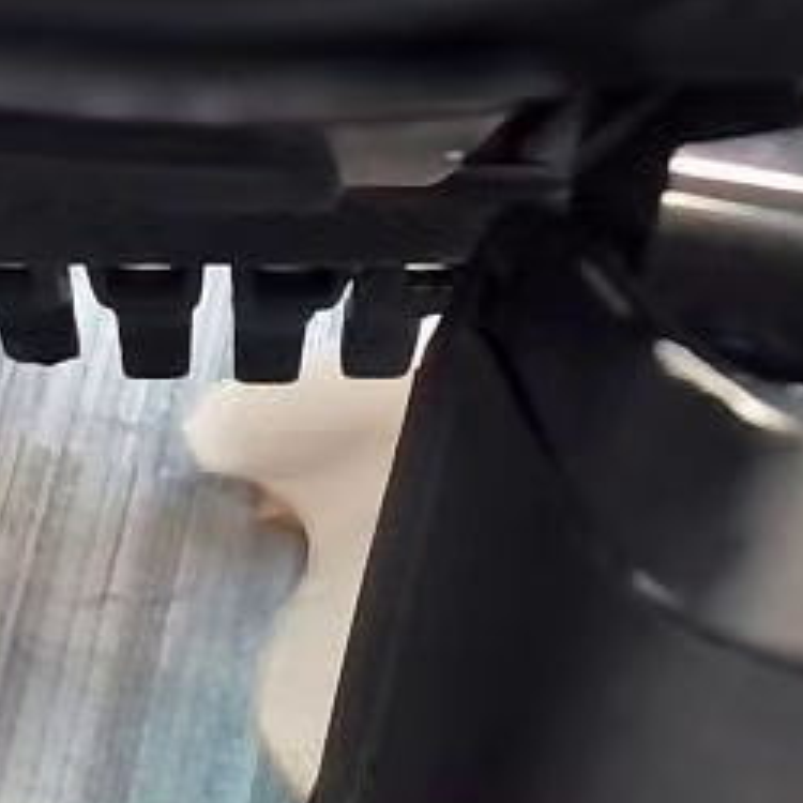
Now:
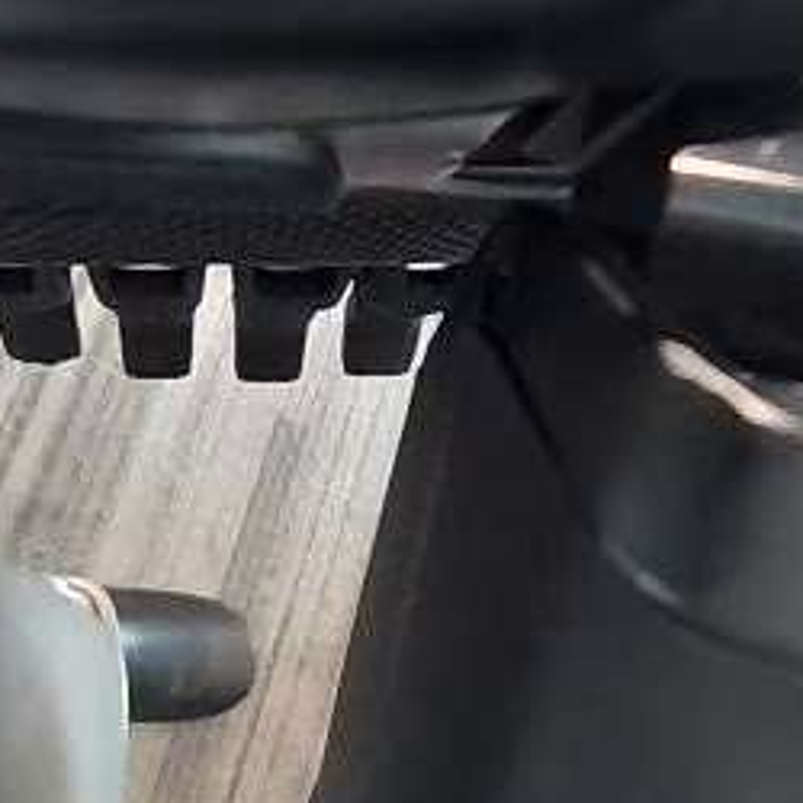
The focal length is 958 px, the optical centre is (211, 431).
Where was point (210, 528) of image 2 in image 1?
out of view
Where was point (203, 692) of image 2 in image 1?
out of view
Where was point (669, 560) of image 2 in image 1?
on the gripper
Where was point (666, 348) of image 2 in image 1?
on the gripper
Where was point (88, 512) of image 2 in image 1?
out of view
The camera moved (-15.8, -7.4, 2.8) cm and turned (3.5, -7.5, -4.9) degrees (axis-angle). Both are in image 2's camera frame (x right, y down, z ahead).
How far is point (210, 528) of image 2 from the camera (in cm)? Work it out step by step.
In image 1: out of view, so can't triangulate
Estimated depth ≈ 57.0 cm
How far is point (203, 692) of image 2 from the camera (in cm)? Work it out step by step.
In image 1: out of view, so can't triangulate
Estimated depth ≈ 51.0 cm
